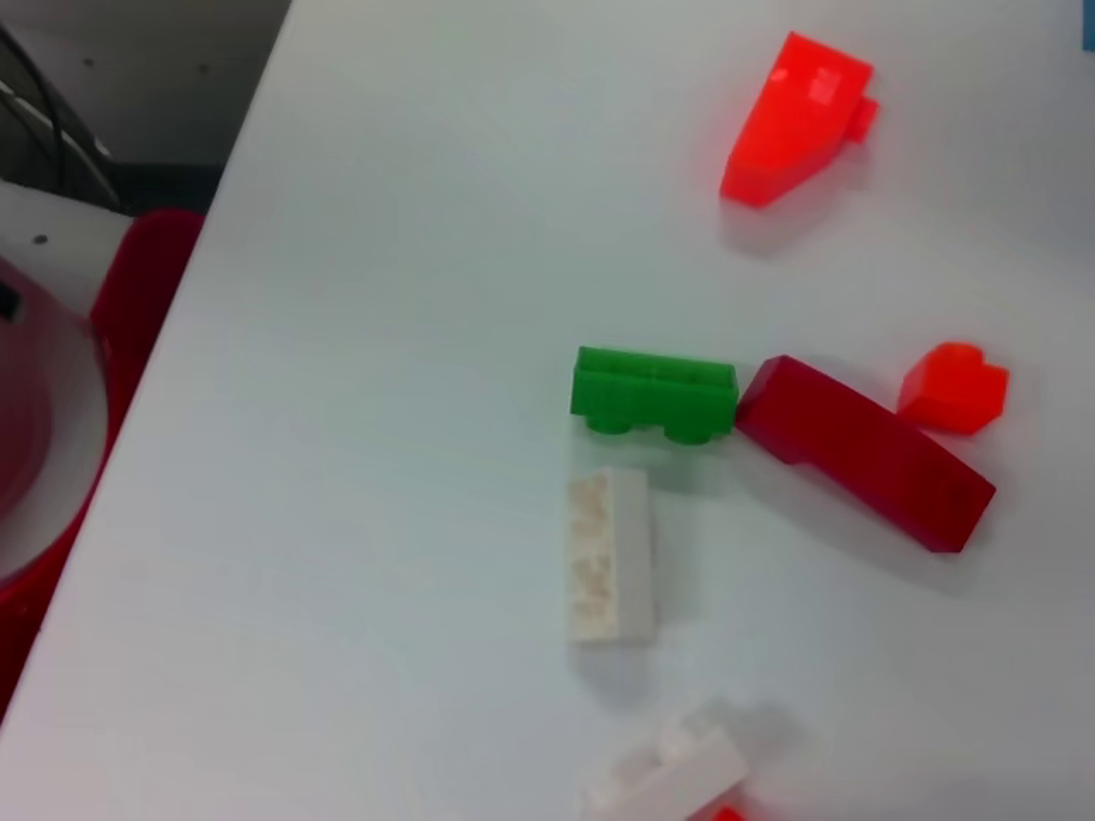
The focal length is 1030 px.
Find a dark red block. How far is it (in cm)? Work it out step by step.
Pixel: (796, 411)
Opposite edges: (752, 385), (976, 521)
Apparent span = √((976 - 752)² + (521 - 385)²) = 262 px
True span ≈ 4.7 cm
Distance = focal length · true span / apparent span = 1030 · 4.7 / 262 = 18.5 cm
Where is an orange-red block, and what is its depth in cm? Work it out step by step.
Pixel: (952, 392)
Opposite edges: (945, 430), (965, 343)
Apparent span = √((965 - 945)² + (430 - 343)²) = 89 px
True span ≈ 1.7 cm
Distance = focal length · true span / apparent span = 1030 · 1.7 / 89 = 19.7 cm
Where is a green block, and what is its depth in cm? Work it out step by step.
Pixel: (625, 392)
Opposite edges: (574, 387), (737, 408)
Apparent span = √((737 - 574)² + (408 - 387)²) = 164 px
True span ≈ 3.1 cm
Distance = focal length · true span / apparent span = 1030 · 3.1 / 164 = 19.5 cm
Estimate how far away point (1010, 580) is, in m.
0.196
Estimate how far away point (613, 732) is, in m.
0.190
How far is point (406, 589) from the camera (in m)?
0.198
